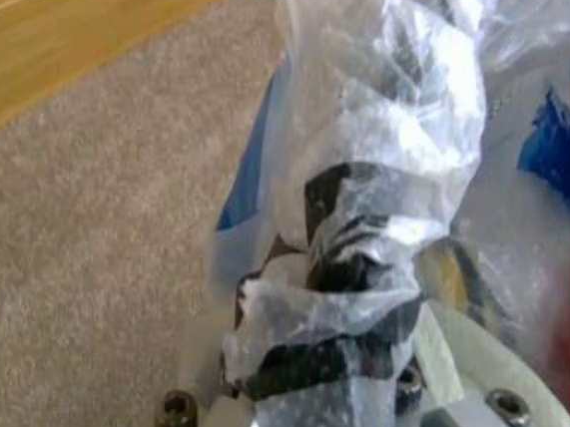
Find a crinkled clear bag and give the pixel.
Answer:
(380, 85)

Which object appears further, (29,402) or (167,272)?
(167,272)

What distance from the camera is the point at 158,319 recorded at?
1.262 ft

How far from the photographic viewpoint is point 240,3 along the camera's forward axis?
600mm

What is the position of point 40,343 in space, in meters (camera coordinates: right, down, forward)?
(-0.180, 0.072, 0.341)

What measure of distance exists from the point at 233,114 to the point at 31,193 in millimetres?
210

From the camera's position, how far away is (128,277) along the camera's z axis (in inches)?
15.39

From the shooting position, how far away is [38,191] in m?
0.393

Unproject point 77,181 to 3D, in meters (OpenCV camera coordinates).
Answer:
(-0.180, -0.021, 0.412)

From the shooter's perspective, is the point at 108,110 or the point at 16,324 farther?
the point at 108,110

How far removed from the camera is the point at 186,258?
1.377 ft

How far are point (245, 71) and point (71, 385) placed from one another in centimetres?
32.1

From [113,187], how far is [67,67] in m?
0.097

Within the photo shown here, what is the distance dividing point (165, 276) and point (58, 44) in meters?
0.178

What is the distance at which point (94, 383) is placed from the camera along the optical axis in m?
0.344

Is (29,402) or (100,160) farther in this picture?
(100,160)

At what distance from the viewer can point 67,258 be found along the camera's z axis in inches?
14.87

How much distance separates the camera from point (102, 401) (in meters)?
0.341
